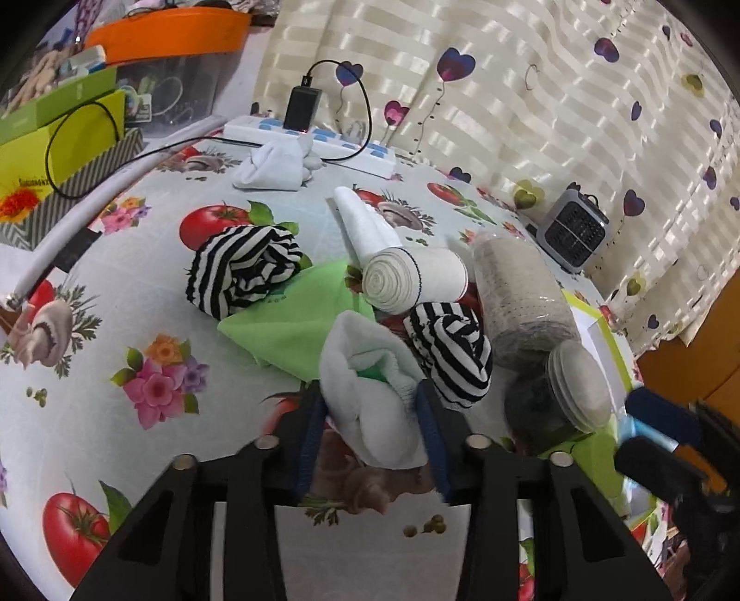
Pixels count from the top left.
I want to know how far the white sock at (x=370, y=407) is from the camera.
The camera is 10.6 cm from the white sock at (x=370, y=407).
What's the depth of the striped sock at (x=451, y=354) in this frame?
I'd say 13.1 cm.
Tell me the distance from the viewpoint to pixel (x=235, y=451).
Its depth is about 11.6 cm.
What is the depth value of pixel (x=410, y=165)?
Estimated at 45.2 cm.
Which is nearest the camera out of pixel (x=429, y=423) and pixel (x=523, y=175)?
It's pixel (x=429, y=423).
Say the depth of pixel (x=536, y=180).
46.3 cm from the camera.
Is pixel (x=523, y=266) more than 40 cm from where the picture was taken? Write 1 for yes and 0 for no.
0
